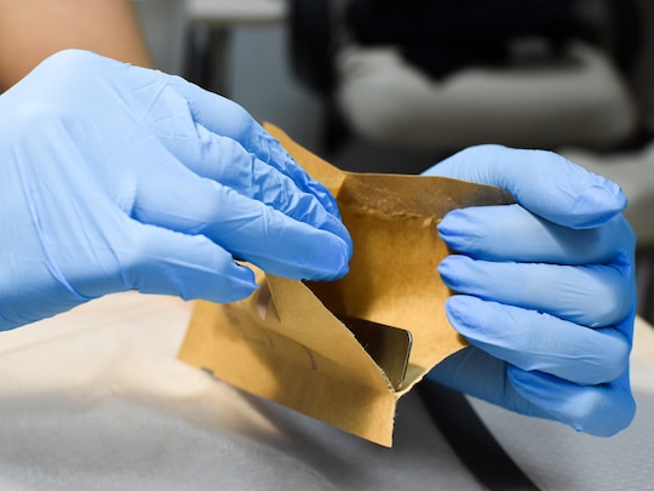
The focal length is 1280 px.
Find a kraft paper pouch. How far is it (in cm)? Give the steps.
Pixel: (373, 290)
Edges: (259, 394), (460, 181)
Apparent size = √((460 − 259)² + (394 − 181)²) = 293 px
True size ≈ 11.0 cm
Distance from the camera = focal length × true size / apparent size = 1280 × 11.0 / 293 = 48.1 cm
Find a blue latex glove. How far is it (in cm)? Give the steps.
Pixel: (540, 291)
Edges: (514, 150), (577, 429)
Apparent size = √((577 − 514)² + (429 − 150)²) = 286 px
True size ≈ 10.3 cm
Distance from the camera = focal length × true size / apparent size = 1280 × 10.3 / 286 = 46.1 cm
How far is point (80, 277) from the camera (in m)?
0.418
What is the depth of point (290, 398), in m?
0.486
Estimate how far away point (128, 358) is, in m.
0.519
